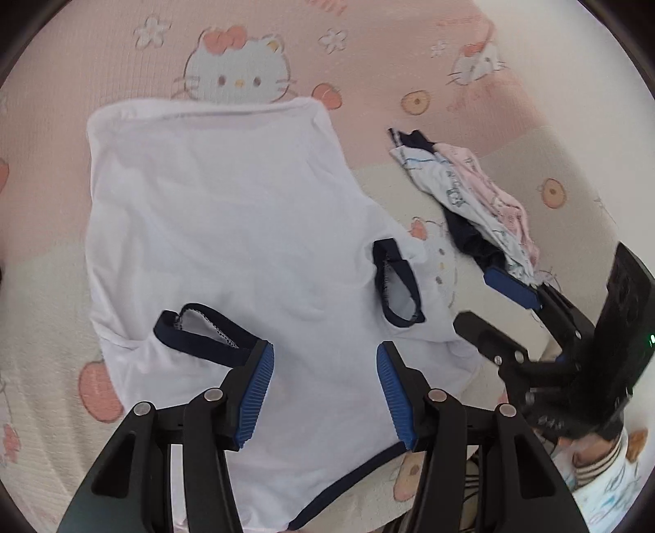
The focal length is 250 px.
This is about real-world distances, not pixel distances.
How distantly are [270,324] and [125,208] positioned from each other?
0.187m

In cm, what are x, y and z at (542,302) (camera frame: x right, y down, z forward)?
(16.6, 2.0, 14.0)

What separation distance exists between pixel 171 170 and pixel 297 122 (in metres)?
0.196

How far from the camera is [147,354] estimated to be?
14.9cm

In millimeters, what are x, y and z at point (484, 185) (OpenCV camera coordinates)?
(276, -157, 353)

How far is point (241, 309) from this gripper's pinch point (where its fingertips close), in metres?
0.091

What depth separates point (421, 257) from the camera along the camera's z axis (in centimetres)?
25.3

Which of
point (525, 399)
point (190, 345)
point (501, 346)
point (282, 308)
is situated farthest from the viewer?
point (282, 308)

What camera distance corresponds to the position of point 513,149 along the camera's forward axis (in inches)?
15.01

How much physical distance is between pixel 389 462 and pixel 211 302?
21.3 centimetres

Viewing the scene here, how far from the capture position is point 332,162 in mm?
306

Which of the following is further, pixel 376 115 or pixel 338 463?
pixel 376 115

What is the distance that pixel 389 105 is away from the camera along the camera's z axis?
46.7cm

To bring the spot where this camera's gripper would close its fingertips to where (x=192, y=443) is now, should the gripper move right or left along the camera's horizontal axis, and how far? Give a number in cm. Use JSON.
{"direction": "left", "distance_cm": 3.6}

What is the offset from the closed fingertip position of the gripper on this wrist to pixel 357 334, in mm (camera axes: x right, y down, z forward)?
(29, 17, 91)

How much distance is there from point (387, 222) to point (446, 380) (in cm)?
18.7

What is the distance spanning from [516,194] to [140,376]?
2.168 feet

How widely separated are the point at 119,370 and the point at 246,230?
168 mm

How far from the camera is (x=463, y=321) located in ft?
0.422

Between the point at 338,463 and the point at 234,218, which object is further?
the point at 234,218

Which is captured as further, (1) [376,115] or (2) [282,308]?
(1) [376,115]

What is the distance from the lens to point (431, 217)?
0.350 metres

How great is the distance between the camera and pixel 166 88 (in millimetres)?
236

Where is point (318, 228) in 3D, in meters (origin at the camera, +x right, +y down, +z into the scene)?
(-0.007, -0.049, 0.254)

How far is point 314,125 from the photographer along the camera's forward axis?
330 millimetres

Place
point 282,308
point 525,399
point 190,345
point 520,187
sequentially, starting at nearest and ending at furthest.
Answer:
point 525,399 → point 190,345 → point 282,308 → point 520,187

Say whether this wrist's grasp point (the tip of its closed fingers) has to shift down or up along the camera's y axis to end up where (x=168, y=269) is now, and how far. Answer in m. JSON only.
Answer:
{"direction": "up", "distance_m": 0.040}
